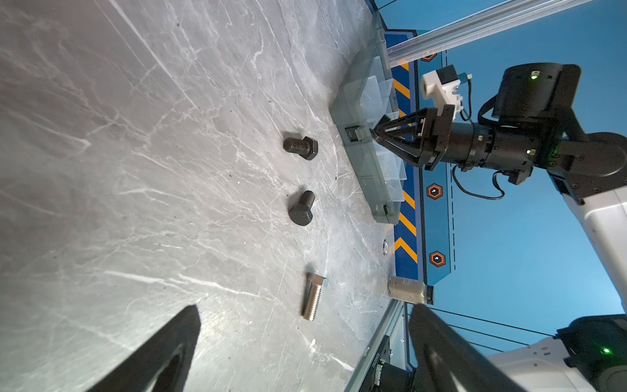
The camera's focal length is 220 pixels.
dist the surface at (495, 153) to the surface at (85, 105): 414 mm
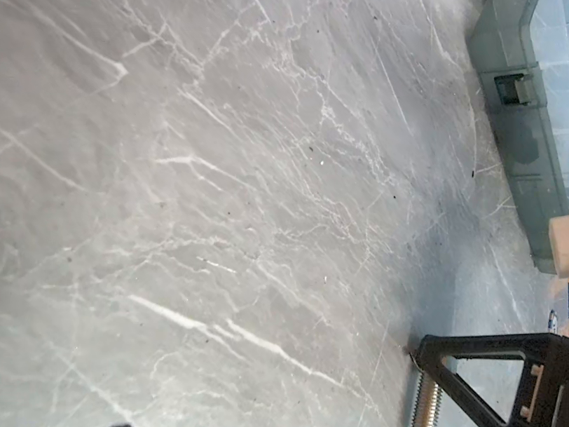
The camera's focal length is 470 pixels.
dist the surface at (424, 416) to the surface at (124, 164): 230 mm
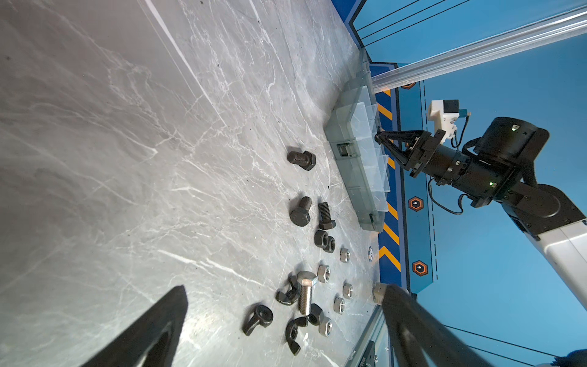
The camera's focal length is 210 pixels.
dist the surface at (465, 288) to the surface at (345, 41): 741 mm
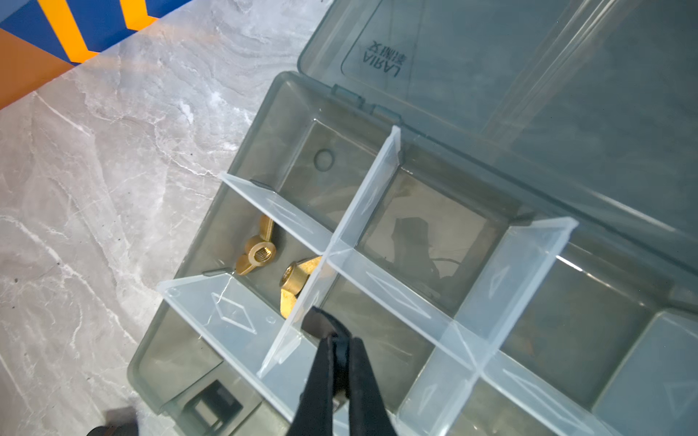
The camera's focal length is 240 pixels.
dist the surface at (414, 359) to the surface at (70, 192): 353 mm
